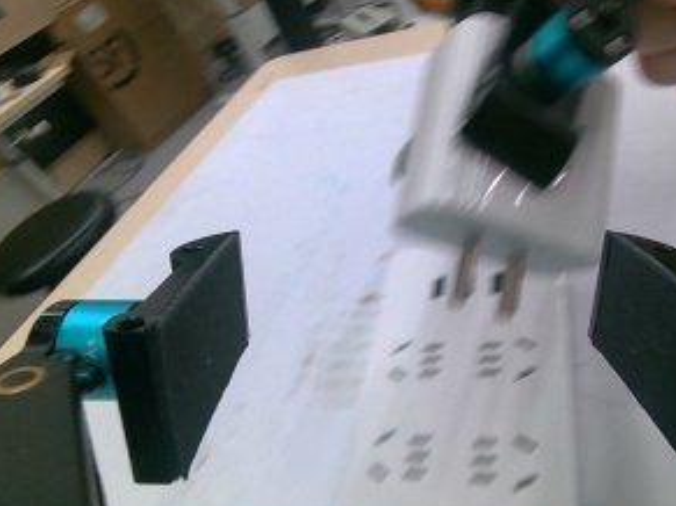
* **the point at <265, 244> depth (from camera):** 37.7 cm
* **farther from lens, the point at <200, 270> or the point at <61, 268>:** the point at <61, 268>
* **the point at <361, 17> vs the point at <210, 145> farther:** the point at <361, 17>
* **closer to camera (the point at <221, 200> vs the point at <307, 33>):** the point at <221, 200>
